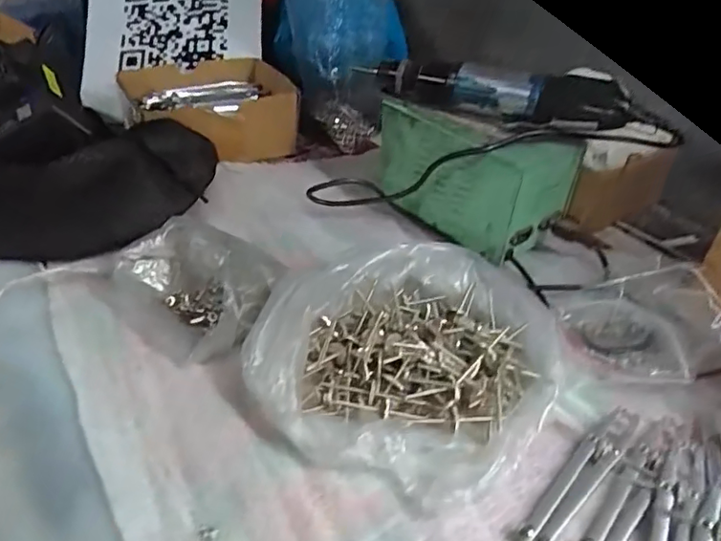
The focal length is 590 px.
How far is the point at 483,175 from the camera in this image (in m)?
0.47

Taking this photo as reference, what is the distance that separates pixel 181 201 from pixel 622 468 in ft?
1.21

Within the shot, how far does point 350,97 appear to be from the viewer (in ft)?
2.42

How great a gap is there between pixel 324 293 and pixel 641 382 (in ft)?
0.72

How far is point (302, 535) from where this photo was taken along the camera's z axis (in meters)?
0.29

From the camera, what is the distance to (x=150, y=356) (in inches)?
15.16

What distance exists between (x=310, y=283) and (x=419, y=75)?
233mm

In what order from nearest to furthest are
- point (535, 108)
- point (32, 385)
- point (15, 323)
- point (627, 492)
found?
point (627, 492) → point (32, 385) → point (15, 323) → point (535, 108)

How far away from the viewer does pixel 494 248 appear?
49.1 cm

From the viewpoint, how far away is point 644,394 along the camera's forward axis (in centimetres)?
38.4

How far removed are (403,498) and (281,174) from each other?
0.37 m

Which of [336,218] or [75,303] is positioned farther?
[336,218]

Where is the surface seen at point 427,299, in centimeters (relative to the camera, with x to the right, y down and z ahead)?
(4.8, 2.1, 42.2)

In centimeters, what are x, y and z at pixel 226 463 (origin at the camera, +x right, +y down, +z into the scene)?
(-7.4, 10.5, 32.1)

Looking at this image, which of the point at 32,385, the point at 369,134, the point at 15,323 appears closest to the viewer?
the point at 32,385

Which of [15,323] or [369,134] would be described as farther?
[369,134]

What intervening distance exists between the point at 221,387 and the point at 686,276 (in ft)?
1.07

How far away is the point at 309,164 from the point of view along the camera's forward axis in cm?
61.0

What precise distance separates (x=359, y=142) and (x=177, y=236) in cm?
29.3

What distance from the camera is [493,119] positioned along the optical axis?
19.32 inches

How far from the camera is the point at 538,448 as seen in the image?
0.35 meters

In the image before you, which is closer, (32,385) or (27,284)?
(32,385)

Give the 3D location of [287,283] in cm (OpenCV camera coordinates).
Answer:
(-5.1, 0.9, 40.9)
